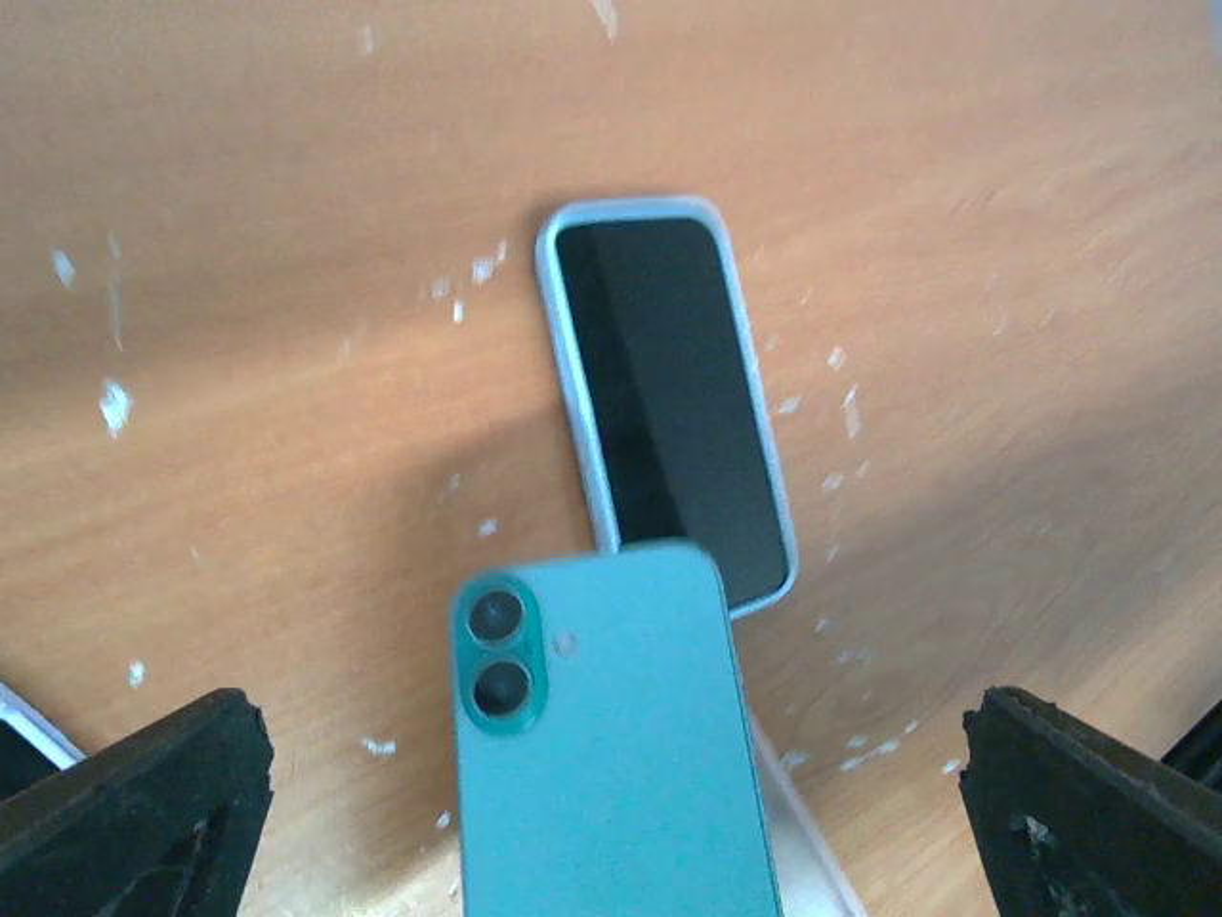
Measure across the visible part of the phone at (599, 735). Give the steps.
Actual span ≈ 7.0 cm
Edges: (456, 743), (750, 728)
Span in pixels = √((750 - 456)² + (743 - 728)²) = 294 px
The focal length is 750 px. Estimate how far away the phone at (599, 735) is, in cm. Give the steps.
Distance = focal length · actual span / span in pixels = 750 · 7.0 / 294 = 17.9 cm
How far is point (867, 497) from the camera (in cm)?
32.1
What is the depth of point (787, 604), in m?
0.297
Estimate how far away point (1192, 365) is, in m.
0.453
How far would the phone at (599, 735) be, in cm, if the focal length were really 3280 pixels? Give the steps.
Distance = focal length · actual span / span in pixels = 3280 · 7.0 / 294 = 78.1 cm
